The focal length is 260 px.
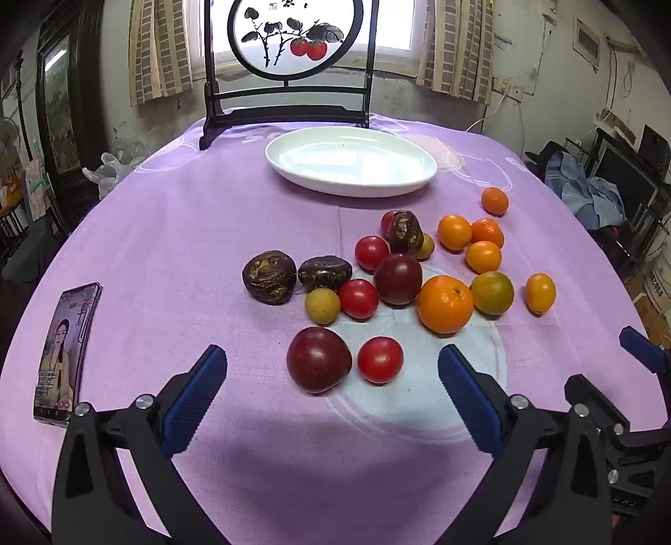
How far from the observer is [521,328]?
0.19 m

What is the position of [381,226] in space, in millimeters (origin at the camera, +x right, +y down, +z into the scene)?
(51, -50, 255)

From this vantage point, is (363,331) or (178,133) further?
(178,133)

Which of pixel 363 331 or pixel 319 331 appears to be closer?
pixel 319 331

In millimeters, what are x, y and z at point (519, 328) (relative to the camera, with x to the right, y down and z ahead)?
(174, 48, 189)

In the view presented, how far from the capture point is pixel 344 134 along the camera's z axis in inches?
17.00

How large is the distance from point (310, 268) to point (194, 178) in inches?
11.11

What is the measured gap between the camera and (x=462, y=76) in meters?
0.68

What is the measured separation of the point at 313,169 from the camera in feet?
1.15

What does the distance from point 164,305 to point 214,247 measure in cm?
7.8

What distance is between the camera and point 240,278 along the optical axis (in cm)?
21.5

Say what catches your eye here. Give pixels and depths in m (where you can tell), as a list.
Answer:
- greenish mandarin [492, 293]: 0.184 m
- dark plum [319, 359]: 0.137 m
- purple tablecloth [167, 234]: 0.249 m
- red cherry tomato [380, 359]: 0.150 m
- black-framed painted screen [289, 63]: 0.385 m
- phone [67, 352]

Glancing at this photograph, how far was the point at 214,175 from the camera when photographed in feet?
1.13

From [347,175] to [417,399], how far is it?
29.7cm

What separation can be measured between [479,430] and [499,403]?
12mm

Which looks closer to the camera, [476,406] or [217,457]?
[476,406]

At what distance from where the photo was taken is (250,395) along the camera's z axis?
0.15 m

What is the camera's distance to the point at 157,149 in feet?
3.33
